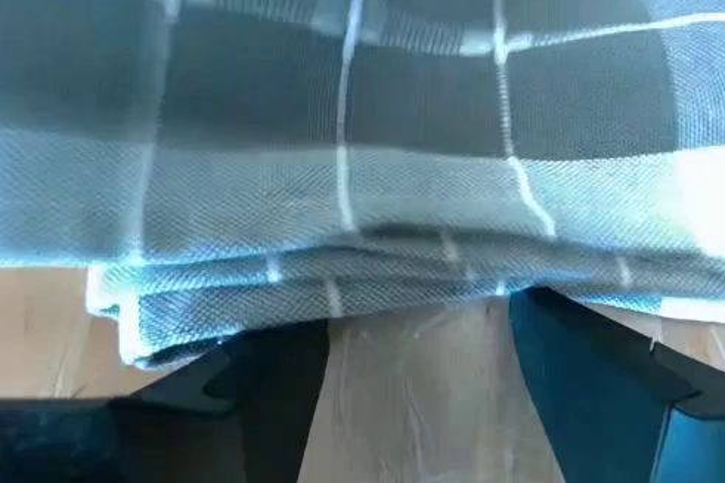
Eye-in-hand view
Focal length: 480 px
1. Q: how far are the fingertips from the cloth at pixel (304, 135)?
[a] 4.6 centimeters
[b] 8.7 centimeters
a
